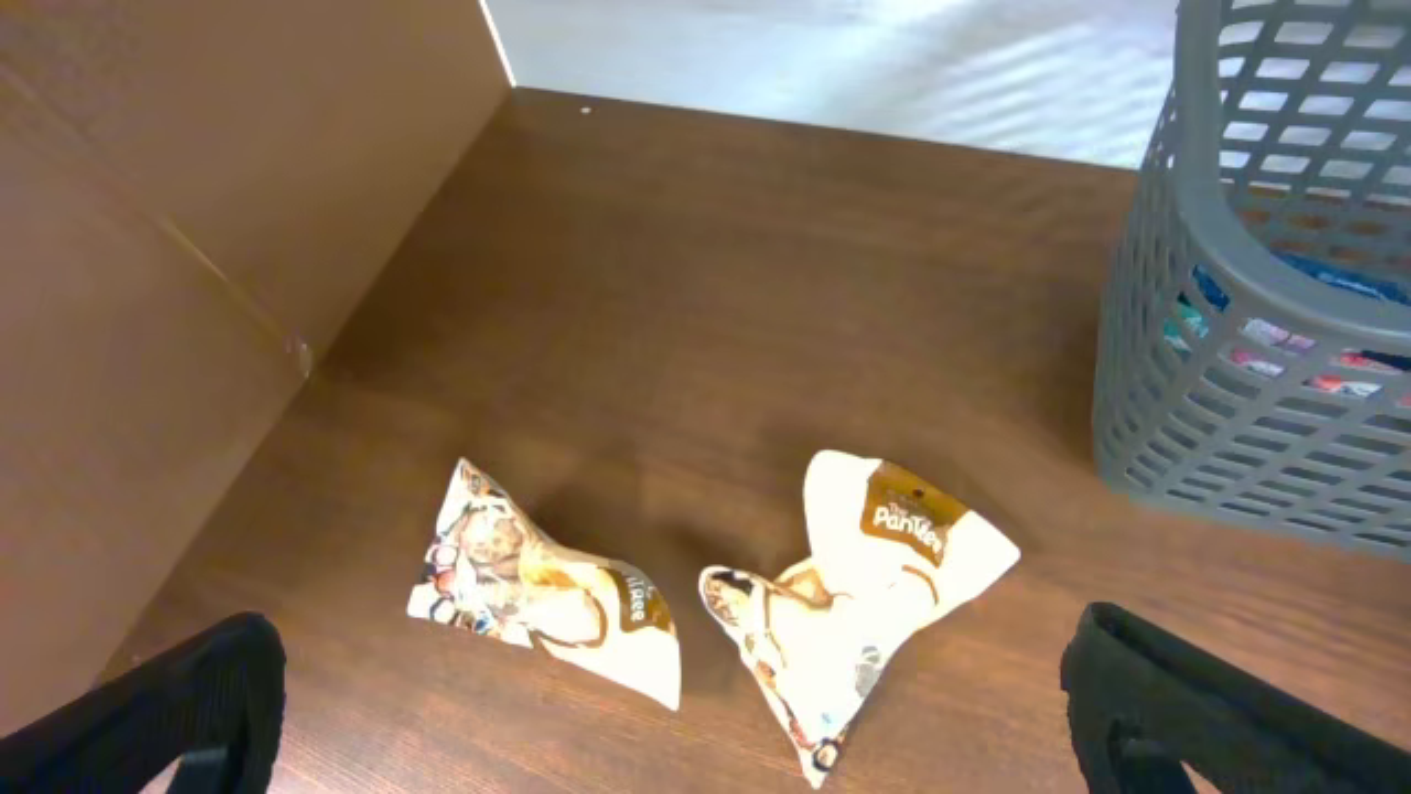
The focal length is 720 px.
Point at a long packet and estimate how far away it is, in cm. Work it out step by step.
Location: (913, 554)
Endpoints: (758, 683), (930, 485)
Apparent size = sqrt((930 - 758)^2 + (683 - 485)^2) = 262 px
Real size: about 17.6 cm
Depth = focal length * real size / apparent size = 720 * 17.6 / 262 = 48.4 cm
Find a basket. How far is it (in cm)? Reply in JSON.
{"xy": [1251, 393], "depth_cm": 34.7}
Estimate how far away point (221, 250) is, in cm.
56.3
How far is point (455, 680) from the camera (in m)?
0.508
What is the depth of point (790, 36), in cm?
68.3
